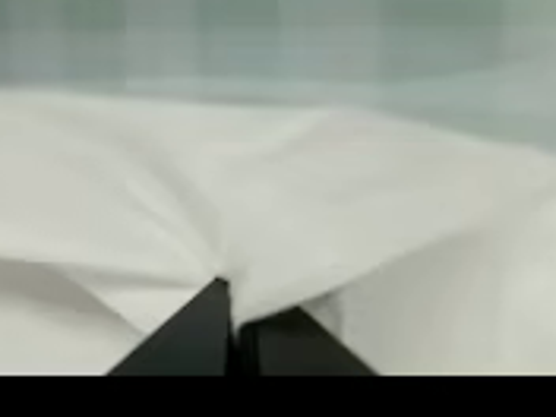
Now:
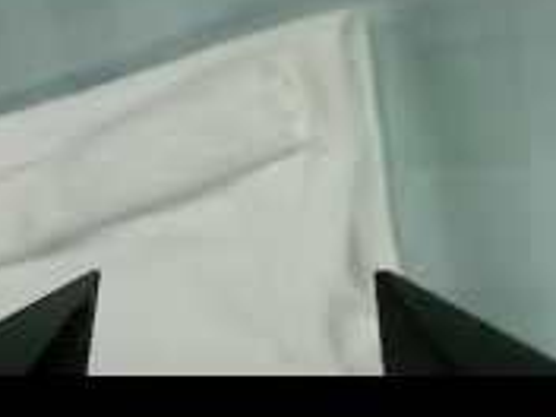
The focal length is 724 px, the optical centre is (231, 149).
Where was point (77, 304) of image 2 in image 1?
on the gripper
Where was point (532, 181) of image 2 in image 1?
out of view
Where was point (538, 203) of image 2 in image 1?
out of view
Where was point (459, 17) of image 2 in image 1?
out of view
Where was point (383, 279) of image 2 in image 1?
on the gripper
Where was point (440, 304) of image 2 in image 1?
on the gripper
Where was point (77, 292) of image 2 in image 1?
on the gripper
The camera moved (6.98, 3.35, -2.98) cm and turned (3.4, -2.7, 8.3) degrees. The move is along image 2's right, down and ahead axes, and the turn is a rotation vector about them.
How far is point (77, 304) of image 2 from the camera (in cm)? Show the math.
Match in image 1: it moves with the camera, so can't triangulate
Depth ~ 17.3 cm
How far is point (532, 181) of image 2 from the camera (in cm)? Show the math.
Match in image 1: out of view, so can't triangulate
Depth ~ 20.8 cm
